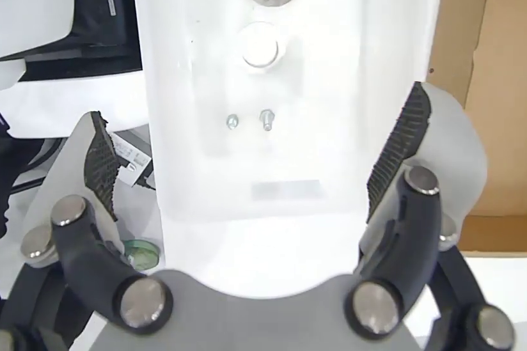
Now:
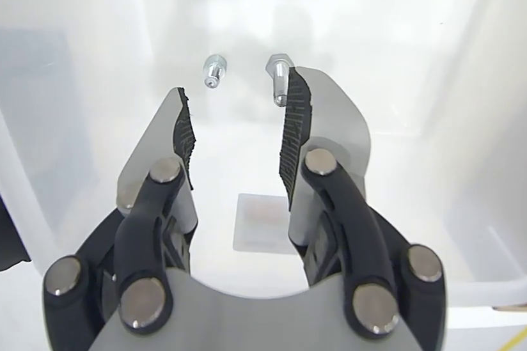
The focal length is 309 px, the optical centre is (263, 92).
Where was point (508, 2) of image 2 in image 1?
[377, 66]
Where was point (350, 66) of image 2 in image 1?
[305, 112]
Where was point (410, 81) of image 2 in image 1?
[340, 116]
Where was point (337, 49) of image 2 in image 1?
[295, 103]
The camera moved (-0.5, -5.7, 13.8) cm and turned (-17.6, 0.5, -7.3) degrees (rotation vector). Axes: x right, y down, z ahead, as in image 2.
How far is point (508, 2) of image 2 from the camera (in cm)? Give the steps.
In image 1: (377, 66)
Lens distortion: too large to triangulate
Estimated depth ≈ 15.1 cm
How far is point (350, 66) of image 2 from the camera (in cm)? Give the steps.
In image 1: (305, 112)
Lens distortion: small
Without the rotation = (305, 112) rotated by (17.6, -0.5, 7.3) degrees = (306, 21)
Shift in y = 21 - 66 = -45 px
Pixels from centre = 21 - 92 = -71 px
Depth = (focal length × move down - pixels from centre × move ahead) / shift = (309 × (-5.7) - (-71) × 13.8) / (-45) = (-1761.3 - (-979.8)) / (-45) = -781.5 / (-45) = 17.4 cm
